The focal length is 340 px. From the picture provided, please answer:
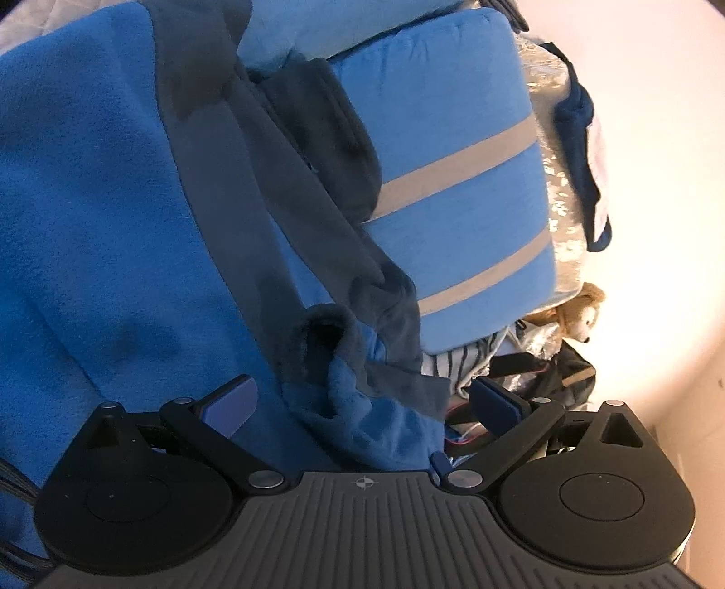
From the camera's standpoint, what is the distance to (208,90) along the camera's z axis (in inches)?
7.15

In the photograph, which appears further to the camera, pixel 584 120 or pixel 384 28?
pixel 584 120

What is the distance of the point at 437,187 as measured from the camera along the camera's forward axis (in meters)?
0.431

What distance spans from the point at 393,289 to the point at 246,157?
10.87 inches

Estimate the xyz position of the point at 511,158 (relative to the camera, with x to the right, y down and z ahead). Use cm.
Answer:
(21.6, -21.2, 42.5)

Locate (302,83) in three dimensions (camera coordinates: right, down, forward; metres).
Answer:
(-0.061, -0.214, 0.271)

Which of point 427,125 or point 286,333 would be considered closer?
point 286,333

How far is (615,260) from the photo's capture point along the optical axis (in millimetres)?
968

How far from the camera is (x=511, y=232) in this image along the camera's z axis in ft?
1.677

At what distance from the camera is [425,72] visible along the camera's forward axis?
12.89 inches

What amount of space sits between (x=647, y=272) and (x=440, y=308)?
1.086 meters

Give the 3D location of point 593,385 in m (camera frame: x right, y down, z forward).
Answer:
(0.904, 0.327, 1.064)

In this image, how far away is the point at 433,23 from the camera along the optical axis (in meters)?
0.300

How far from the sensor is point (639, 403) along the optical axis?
2026 millimetres

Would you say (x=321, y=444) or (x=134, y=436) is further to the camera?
(x=321, y=444)

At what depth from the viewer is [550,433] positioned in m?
0.081

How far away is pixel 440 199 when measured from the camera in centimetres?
44.4

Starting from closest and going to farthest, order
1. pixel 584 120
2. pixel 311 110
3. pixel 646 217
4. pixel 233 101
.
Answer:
pixel 233 101, pixel 311 110, pixel 584 120, pixel 646 217

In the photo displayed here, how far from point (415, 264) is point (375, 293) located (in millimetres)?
118

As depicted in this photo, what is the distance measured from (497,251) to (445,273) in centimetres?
10.1

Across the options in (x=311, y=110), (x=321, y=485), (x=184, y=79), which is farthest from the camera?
(x=311, y=110)

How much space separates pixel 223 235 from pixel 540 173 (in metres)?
0.497

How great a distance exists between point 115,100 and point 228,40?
11.7 centimetres
